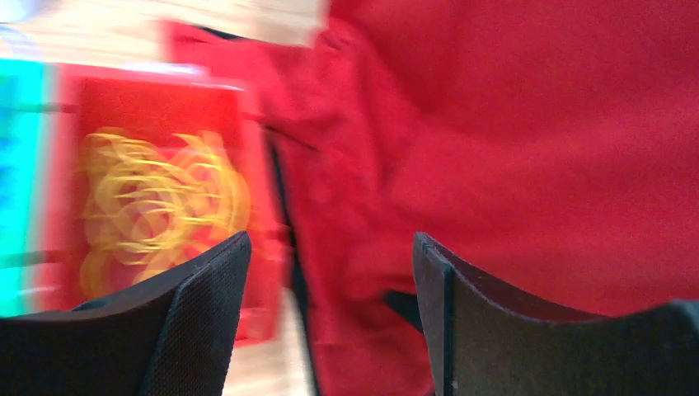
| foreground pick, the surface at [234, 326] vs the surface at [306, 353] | The surface at [234, 326] |
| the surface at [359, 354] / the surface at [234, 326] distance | 16 cm |
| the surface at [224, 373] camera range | 12 cm |
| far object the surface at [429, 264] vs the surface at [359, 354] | The surface at [359, 354] |
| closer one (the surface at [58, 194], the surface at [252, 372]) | The surface at [58, 194] |
